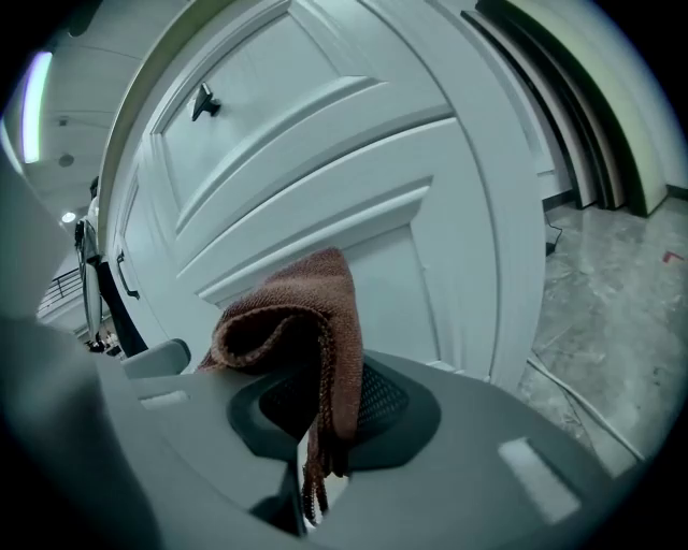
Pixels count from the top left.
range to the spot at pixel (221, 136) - 4 inches
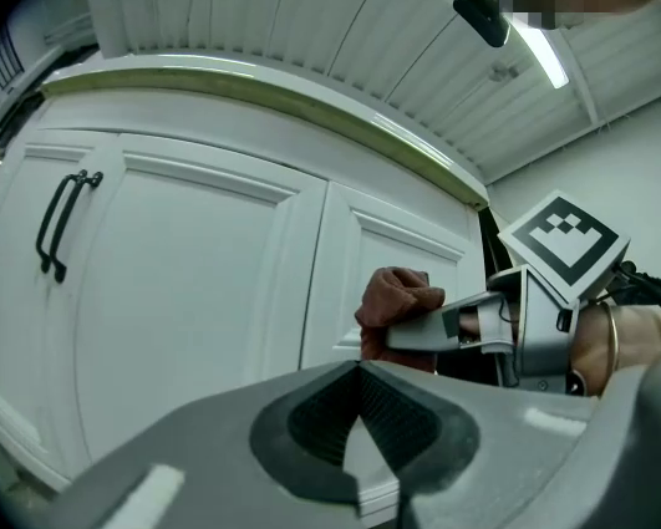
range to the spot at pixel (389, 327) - 6 inches
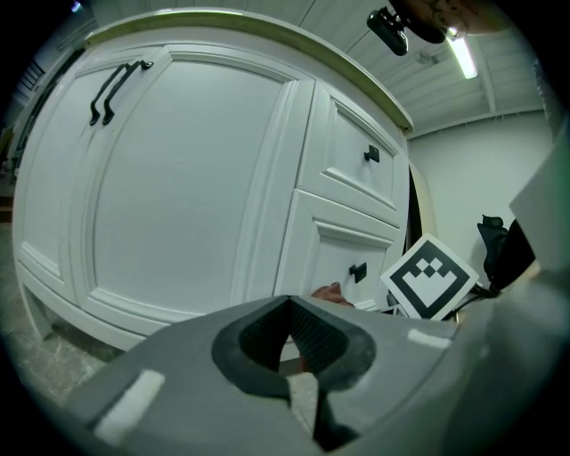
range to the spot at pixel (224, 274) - 6 inches
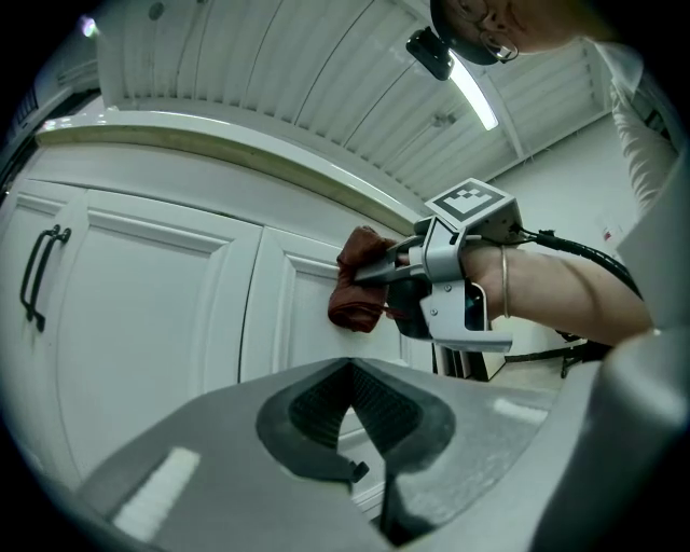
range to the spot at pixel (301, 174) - 9 inches
